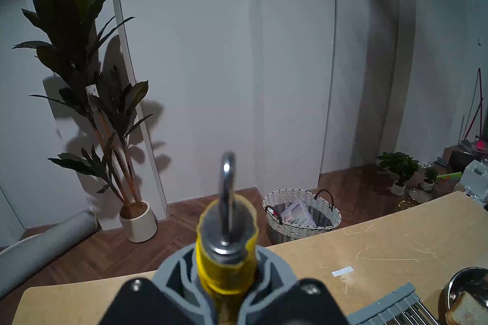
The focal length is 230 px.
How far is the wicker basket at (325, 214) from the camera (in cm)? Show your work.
Actual span ≈ 37.5 cm
Edge pixels: (267, 219), (333, 203)
Span in pixels = sqrt((333 - 267)^2 + (219 - 203)^2) = 68 px
Depth = focal length * actual span / span in pixels = 230 * 37.5 / 68 = 126.8 cm
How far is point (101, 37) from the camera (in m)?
1.071
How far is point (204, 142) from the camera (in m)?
1.715
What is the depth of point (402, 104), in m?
1.723
